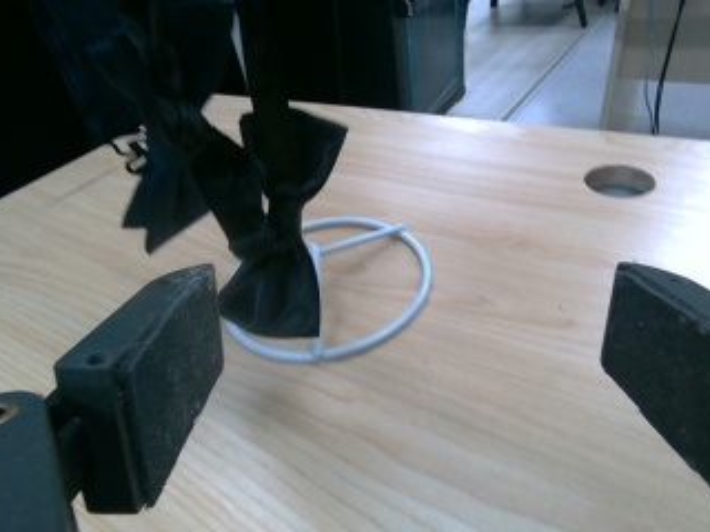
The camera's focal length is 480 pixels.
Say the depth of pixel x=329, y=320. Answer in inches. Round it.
11
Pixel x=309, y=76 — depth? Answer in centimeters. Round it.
141
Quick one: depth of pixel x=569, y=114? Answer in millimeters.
1871
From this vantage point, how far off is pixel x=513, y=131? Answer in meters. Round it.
0.45
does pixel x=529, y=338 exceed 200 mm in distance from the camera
Yes.
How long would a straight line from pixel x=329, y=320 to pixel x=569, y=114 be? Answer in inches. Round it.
75
